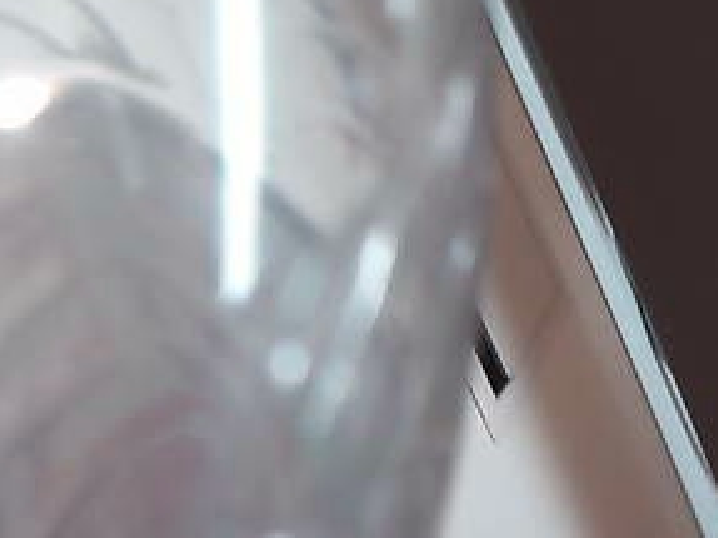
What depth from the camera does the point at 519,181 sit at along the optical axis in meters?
0.58

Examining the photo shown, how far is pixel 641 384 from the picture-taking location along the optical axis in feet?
2.17

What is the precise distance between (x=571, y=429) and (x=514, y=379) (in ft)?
0.19

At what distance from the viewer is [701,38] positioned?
0.54m

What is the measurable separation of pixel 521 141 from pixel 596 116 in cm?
3.8

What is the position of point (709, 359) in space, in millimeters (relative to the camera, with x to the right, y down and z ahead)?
(180, 45, 631)

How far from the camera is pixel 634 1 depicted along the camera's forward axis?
1.800 ft

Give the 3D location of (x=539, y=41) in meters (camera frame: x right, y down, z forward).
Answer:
(0.090, -0.115, 0.584)

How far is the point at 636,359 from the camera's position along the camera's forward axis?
0.66 meters

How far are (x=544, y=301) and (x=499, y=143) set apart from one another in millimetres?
80

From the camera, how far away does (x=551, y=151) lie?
61.9 cm

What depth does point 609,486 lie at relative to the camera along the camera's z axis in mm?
598

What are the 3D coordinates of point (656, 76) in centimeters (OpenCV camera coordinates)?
(14.1, -9.3, 56.4)

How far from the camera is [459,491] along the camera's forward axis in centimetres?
47.4

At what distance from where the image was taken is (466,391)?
49.6 cm

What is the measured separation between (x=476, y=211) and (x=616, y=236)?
0.12 m

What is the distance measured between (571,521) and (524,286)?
0.11 m
